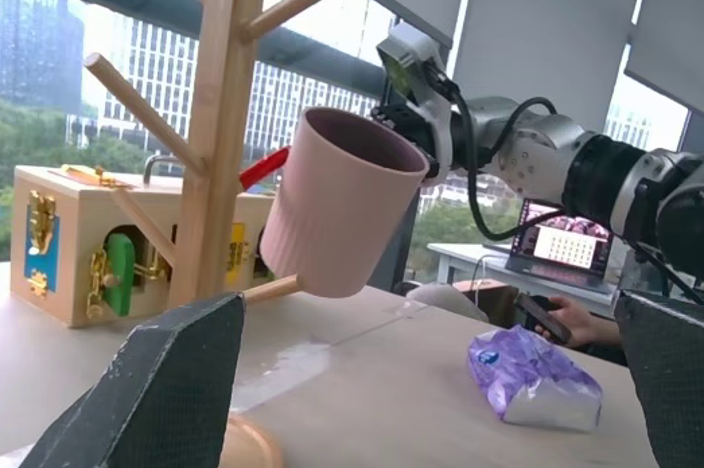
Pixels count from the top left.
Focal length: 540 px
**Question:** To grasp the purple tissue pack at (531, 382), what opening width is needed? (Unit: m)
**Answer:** Close to 0.114 meters.

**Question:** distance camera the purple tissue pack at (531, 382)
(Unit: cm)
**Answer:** It's 45.6 centimeters away.

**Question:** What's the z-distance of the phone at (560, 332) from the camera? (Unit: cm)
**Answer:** About 78.7 centimeters from the camera.

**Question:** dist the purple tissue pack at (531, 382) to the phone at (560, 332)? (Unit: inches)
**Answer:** Best guess: 14.1 inches.

